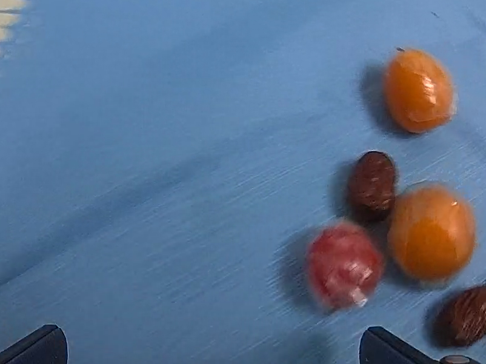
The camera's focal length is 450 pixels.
width of the dark small fruit at (x=372, y=178) in scene = 2.1 cm
the dark small fruit at (x=372, y=178) depth (from camera) = 18.1 cm
